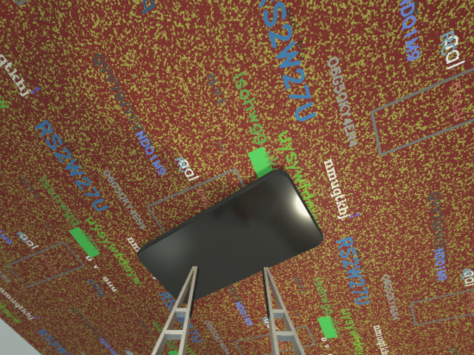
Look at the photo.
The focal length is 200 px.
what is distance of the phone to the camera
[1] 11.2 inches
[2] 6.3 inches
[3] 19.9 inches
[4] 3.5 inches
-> [2]
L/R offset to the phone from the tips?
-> 0.1 inches to the right.
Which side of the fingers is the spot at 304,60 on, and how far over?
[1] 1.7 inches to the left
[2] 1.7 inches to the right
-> [2]
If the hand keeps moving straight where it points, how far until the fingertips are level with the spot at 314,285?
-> 0.9 inches.
